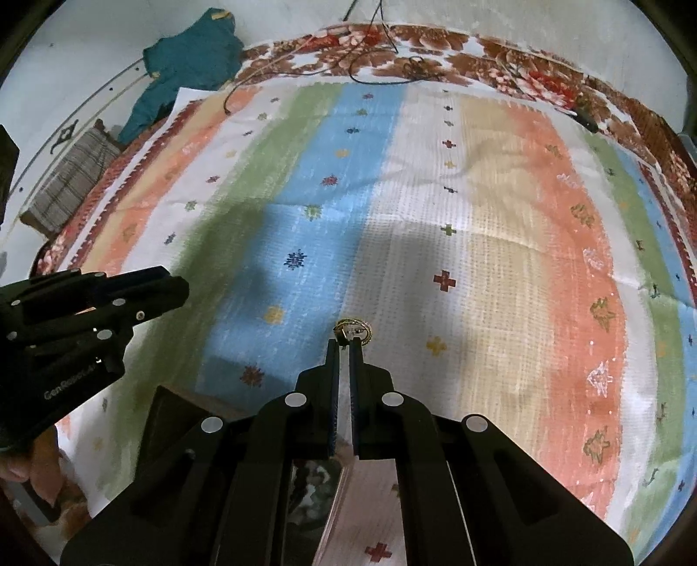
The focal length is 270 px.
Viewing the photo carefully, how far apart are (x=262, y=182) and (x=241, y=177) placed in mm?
42

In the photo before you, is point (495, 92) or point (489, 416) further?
point (495, 92)

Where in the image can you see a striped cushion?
[73, 183]

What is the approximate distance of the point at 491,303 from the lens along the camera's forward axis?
210mm

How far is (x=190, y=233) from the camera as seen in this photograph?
294 mm

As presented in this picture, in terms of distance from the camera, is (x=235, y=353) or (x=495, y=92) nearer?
(x=235, y=353)

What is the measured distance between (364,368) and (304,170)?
0.293m

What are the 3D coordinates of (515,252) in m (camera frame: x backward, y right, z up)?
(-0.227, 0.166, 0.032)

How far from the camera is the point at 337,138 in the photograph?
1.141 feet

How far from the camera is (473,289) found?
21.7 cm

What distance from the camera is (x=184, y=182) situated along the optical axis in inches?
13.96

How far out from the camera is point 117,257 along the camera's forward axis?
303 millimetres

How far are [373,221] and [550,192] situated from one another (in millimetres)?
244

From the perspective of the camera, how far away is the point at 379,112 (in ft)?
1.216

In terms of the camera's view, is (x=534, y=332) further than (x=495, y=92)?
No

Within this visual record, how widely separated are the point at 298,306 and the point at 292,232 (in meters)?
0.086

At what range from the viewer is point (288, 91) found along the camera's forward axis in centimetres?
45.8

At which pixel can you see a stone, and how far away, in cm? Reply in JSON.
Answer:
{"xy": [354, 328], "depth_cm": 12.9}

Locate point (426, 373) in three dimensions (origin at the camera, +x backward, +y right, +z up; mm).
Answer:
(-191, 60, -68)
